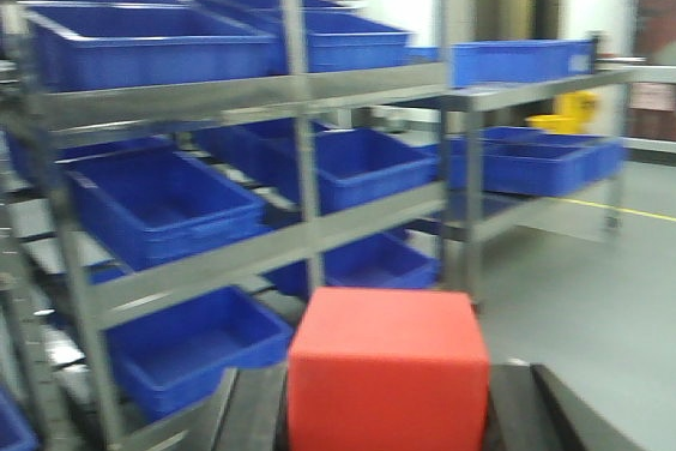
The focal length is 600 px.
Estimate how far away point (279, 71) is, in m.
1.508
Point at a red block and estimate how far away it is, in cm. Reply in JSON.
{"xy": [385, 412], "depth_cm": 9.7}
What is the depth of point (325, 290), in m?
0.117
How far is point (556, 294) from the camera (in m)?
2.519
